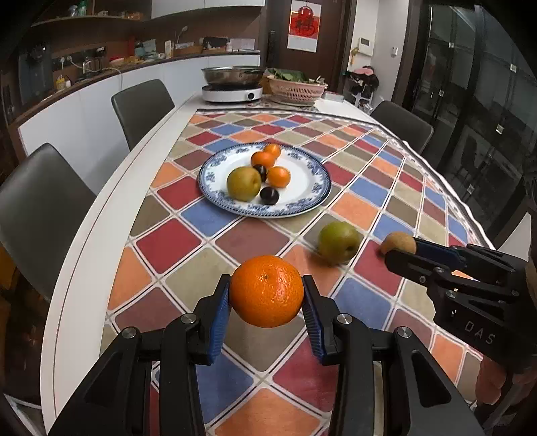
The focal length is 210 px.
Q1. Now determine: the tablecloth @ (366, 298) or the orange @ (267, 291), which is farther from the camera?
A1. the tablecloth

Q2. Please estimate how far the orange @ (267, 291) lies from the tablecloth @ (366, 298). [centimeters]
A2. 16.7 centimeters

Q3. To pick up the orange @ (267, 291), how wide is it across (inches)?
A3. 1.5 inches

